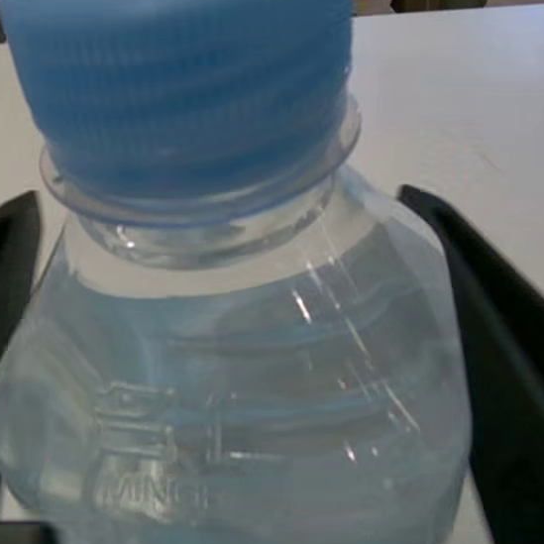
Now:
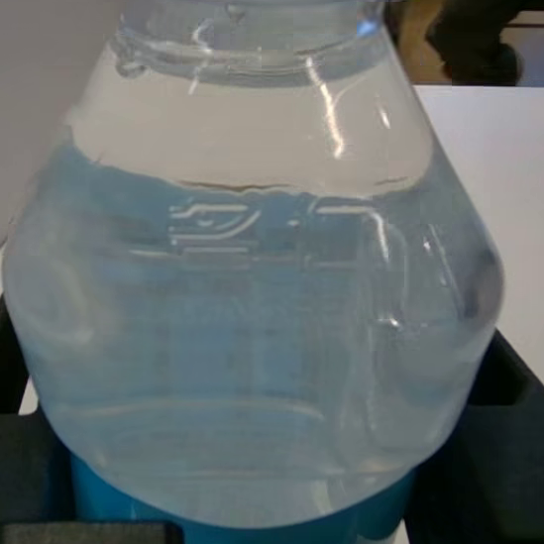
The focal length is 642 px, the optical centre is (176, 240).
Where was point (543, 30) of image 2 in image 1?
out of view
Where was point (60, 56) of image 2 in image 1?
out of view
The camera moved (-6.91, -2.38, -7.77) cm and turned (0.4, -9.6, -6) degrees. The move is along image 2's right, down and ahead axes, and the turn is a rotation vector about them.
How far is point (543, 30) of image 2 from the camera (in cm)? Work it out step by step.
Match in image 1: out of view, so can't triangulate
Depth by eye: about 194.7 cm
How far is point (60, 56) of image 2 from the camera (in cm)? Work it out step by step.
Match in image 1: out of view, so can't triangulate
Depth by eye: about 51.1 cm
